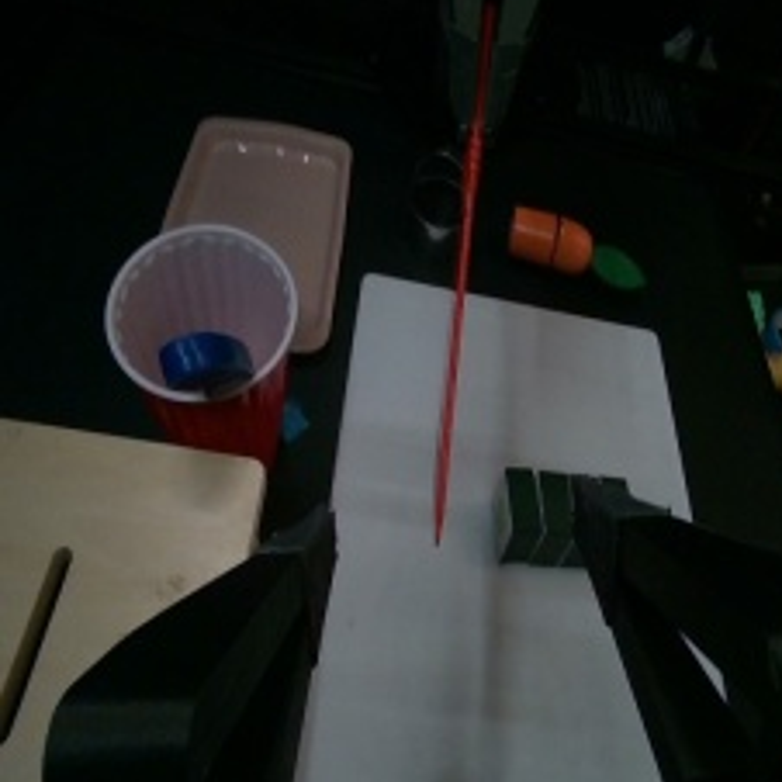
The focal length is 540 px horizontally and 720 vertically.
1. Tell me the actual length of the orange toy.
1. 4.6 cm 2. 7.2 cm
2
2. Need depth of the orange toy from the camera.
1. 27.5 cm 2. 46.5 cm
2
